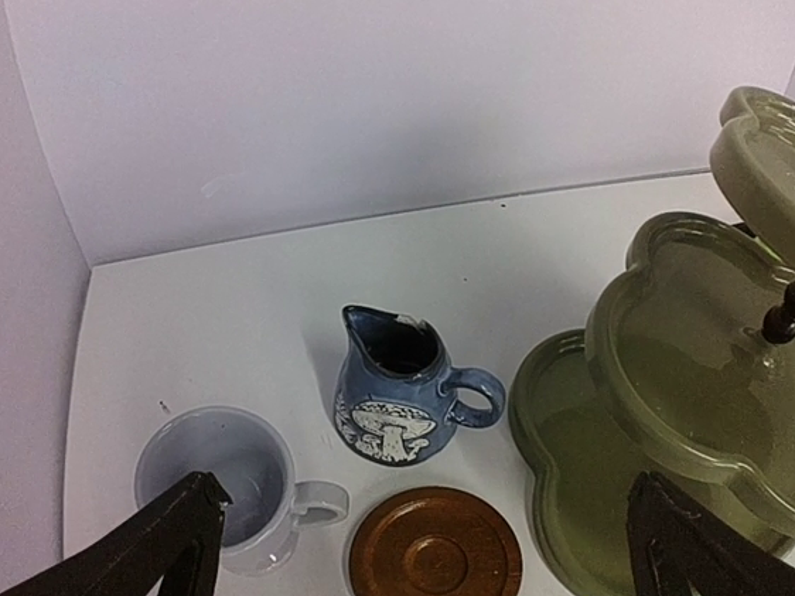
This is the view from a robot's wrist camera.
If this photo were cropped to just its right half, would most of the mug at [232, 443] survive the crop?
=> no
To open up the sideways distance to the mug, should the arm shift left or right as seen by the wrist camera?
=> right
